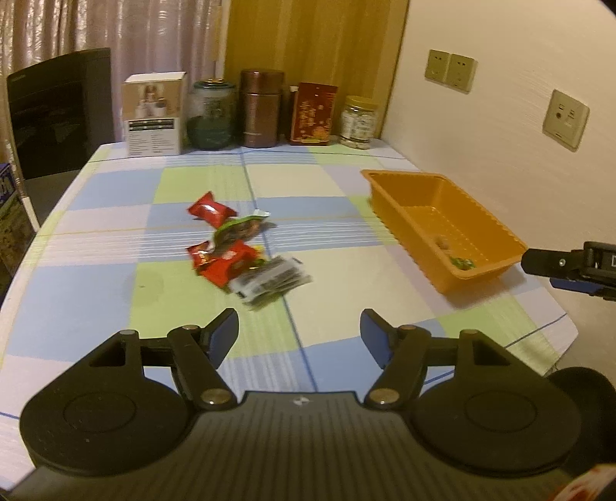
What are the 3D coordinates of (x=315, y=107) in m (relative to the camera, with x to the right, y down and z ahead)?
(0.040, -0.342, 0.665)

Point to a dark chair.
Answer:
(58, 112)

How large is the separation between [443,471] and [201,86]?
27.73 inches

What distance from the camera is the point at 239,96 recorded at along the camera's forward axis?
0.626m

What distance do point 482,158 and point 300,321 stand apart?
1.739 ft

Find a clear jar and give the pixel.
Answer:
(359, 121)

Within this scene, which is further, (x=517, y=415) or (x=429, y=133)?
(x=429, y=133)

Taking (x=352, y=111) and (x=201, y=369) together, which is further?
(x=352, y=111)

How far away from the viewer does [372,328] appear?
4.68 inches

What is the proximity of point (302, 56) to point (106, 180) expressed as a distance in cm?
57.2

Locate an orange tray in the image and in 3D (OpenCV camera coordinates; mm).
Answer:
(497, 231), at (342, -21, 414)

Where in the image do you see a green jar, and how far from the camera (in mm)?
(211, 114), 589 mm

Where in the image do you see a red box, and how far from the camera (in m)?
(313, 114), 0.675 m

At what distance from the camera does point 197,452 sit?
4.1cm

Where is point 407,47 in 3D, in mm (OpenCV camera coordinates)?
(319, -581, 666)

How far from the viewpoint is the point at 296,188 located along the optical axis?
0.538m

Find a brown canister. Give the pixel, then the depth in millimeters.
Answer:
(261,108), 625 millimeters

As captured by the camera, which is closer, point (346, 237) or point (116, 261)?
point (116, 261)

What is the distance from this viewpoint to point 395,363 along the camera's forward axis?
74 millimetres

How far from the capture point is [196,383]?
0.212 feet

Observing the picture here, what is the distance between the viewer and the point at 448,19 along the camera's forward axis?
489 mm

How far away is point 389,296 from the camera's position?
34.6 centimetres

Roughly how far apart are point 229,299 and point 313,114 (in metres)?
0.542
